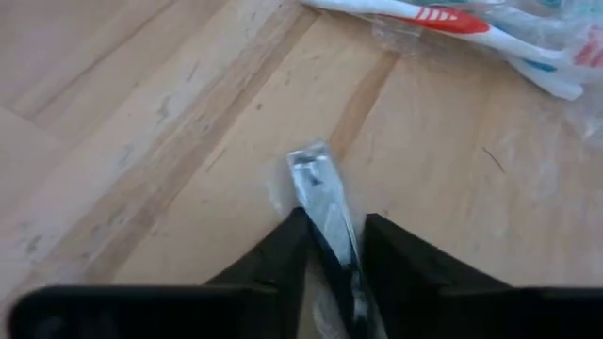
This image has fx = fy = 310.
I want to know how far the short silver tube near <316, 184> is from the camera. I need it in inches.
3.4 inches

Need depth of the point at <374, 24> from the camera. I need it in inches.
4.2 inches

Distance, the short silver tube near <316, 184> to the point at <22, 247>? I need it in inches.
3.0 inches

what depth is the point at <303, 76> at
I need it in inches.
3.8 inches

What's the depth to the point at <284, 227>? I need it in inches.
3.2 inches

